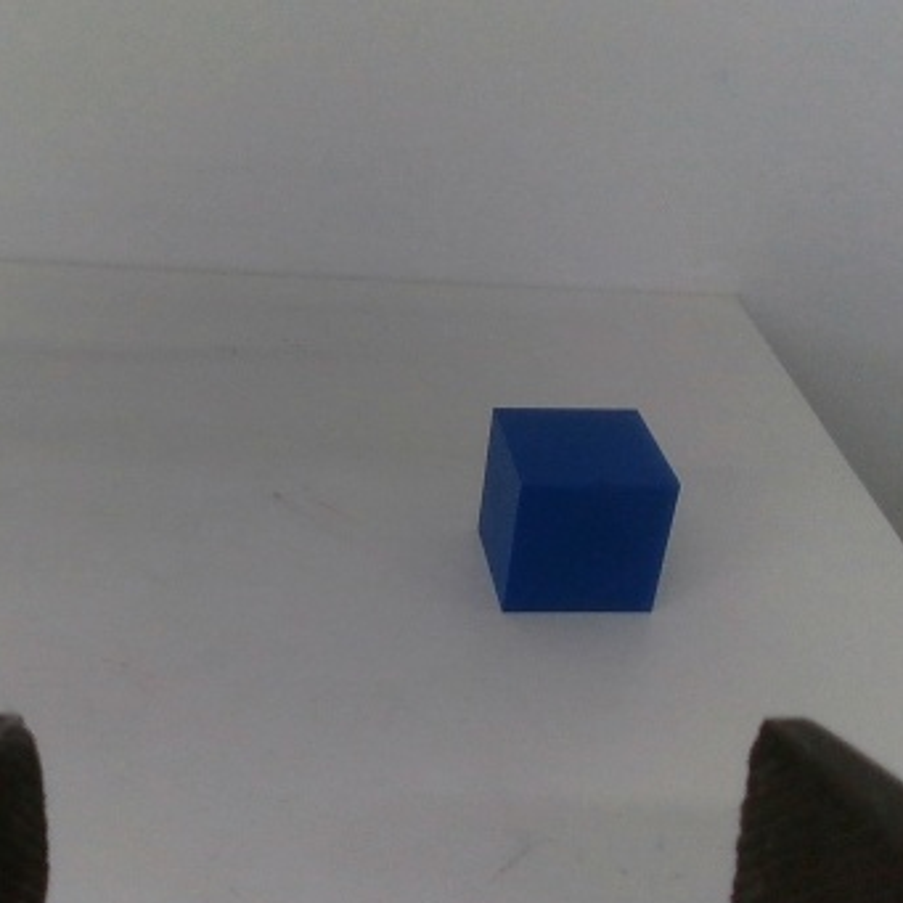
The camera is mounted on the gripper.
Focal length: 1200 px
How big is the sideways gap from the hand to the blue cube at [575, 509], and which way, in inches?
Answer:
2.7 inches to the right
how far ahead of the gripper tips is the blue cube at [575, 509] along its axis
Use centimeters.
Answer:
25.5 centimeters
